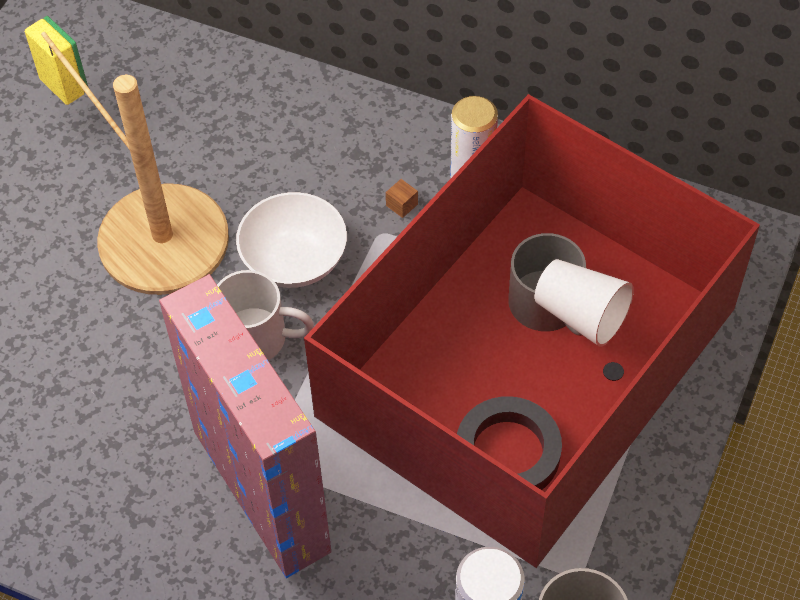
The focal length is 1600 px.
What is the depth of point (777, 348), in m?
2.646
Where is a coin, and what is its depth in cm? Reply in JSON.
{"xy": [613, 371], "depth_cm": 179.9}
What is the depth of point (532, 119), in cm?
182.5
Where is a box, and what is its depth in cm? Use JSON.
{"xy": [249, 425], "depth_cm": 146.5}
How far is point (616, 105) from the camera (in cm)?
206.7
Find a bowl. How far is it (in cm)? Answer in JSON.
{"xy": [292, 239], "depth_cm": 190.5}
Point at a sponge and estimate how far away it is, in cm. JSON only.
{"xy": [53, 64], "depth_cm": 182.8}
